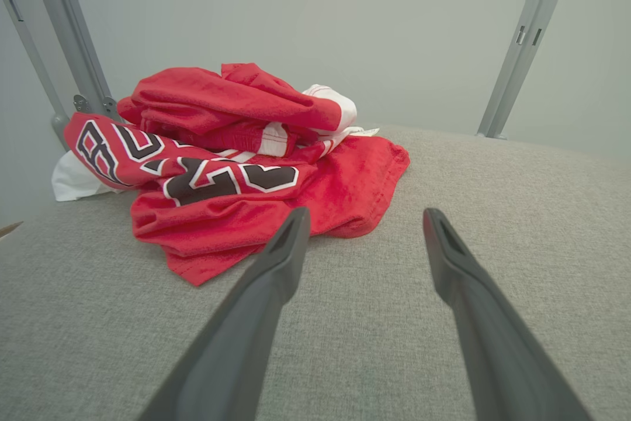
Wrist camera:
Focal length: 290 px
### Does the garment located at (238, 110) measure wider than 5 inches across? (Y/N)
N

### What is the longest measurement of the garment located at (238, 110)?
Approximately 6.9 inches

